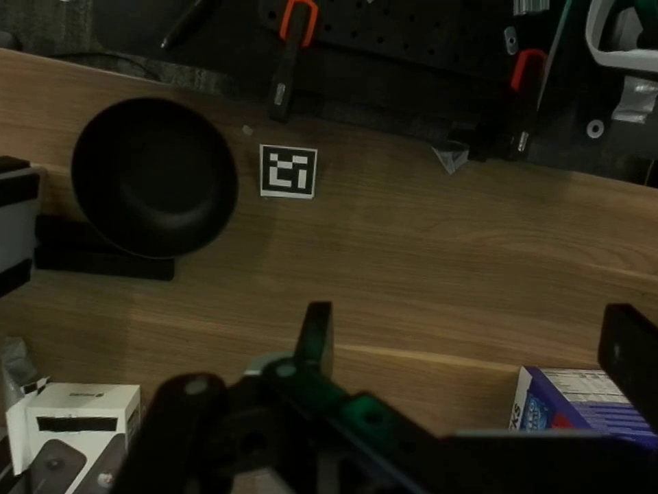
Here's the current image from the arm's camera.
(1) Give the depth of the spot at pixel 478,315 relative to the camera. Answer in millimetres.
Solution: About 684 mm from the camera.
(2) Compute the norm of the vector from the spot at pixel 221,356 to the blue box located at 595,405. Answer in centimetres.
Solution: Somewhere around 49.1 cm.
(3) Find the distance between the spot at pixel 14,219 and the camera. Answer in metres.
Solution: It's about 0.576 m away.
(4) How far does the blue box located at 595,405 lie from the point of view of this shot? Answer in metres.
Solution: It's roughly 0.610 m from the lens.
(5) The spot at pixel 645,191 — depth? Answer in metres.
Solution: 0.645 m from the camera.
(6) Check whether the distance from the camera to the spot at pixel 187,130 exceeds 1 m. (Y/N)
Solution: N
